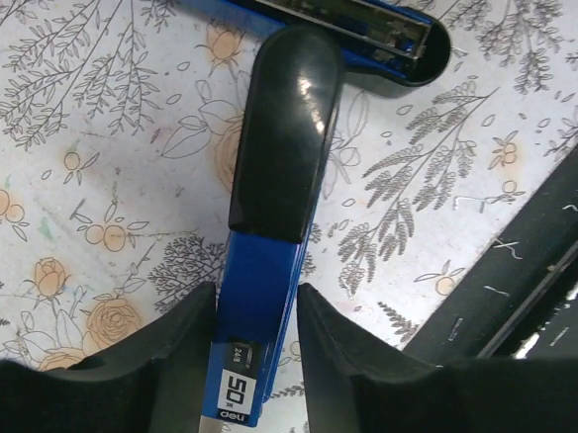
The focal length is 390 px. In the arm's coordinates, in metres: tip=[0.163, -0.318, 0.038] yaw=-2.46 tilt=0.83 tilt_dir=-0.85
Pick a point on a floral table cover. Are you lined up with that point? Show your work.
Floral table cover: at (95, 111)
Spot straight below the gripper: (253, 290)
Error right in the picture ≈ -0.077 m
Error up in the picture ≈ 0.079 m
Picture right, in the arm's axes = (cos(yaw), sin(yaw)) = (cos(-2.46), sin(-2.46)) = (-0.777, -0.630)
Picture up, in the arm's axes = (-sin(yaw), cos(yaw)) = (0.630, -0.777)
Move = error right × picture right + error up × picture up = -0.077 × (-0.777, -0.630) + 0.079 × (0.630, -0.777) = (0.110, -0.013) m
New position = tip + move = (0.163, -0.318) + (0.110, -0.013) = (0.273, -0.331) m
Distance to move = √(0.110² + (-0.013)²) = 0.111 m
Lined up (within 0.02 m)? 0.111 ≥ 0.02, so no
